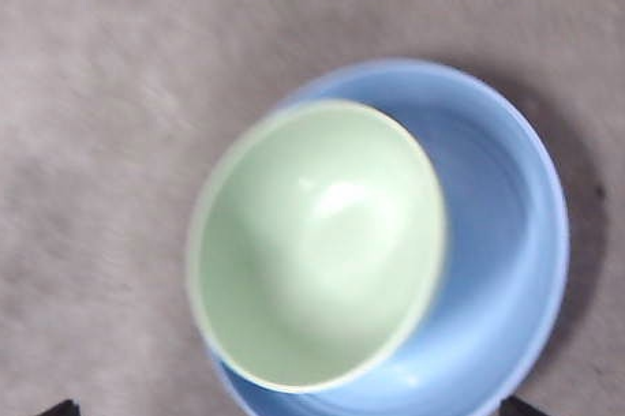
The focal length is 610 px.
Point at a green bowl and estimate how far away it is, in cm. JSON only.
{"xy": [318, 232], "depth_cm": 34.1}
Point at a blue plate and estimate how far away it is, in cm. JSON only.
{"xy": [485, 333], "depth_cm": 28.8}
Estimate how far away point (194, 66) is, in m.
0.424
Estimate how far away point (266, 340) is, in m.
0.313
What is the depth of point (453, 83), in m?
0.293
